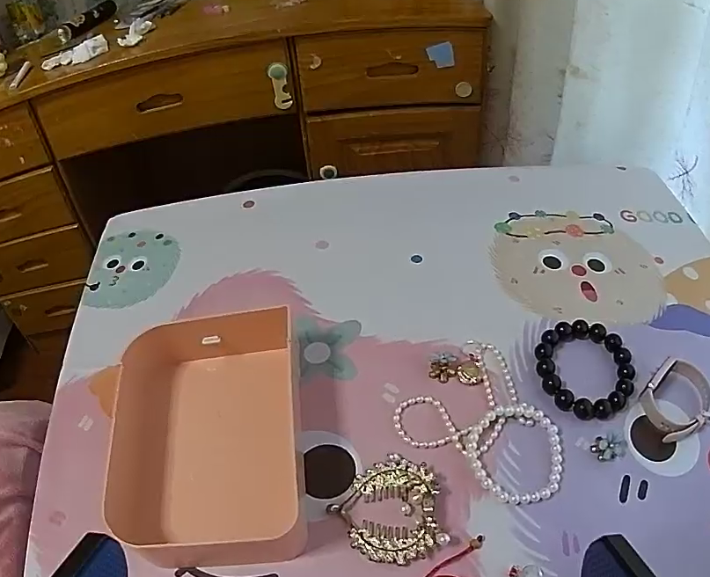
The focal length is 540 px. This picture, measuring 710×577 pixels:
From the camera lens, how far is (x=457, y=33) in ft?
2.83

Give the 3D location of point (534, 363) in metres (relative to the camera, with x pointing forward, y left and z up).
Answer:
(0.407, -0.141, -0.056)

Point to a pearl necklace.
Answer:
(484, 428)

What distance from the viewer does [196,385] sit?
0.41m

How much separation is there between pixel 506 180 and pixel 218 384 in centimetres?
38.1

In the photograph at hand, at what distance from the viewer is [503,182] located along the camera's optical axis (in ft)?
1.91

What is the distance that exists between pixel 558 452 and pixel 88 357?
1.300 ft

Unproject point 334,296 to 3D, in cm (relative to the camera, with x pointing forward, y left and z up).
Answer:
(47.0, 1.7, -0.7)

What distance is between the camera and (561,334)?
0.42 metres

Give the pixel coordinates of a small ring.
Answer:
(523, 573)

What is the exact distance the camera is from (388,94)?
3.087 feet

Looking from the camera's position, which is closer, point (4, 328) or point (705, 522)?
point (705, 522)

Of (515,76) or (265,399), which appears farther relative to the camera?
(515,76)

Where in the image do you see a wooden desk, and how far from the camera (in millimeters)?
(211, 81), 888 millimeters

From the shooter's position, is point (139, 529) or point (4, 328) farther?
point (4, 328)

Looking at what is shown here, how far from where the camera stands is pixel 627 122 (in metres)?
0.61

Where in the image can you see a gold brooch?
(457, 368)

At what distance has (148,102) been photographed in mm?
895

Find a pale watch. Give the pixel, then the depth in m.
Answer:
(673, 399), 0.373 m

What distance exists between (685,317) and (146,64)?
88.3cm

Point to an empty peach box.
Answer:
(207, 433)

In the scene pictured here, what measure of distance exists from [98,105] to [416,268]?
2.406 feet

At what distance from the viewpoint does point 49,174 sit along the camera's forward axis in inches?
37.78
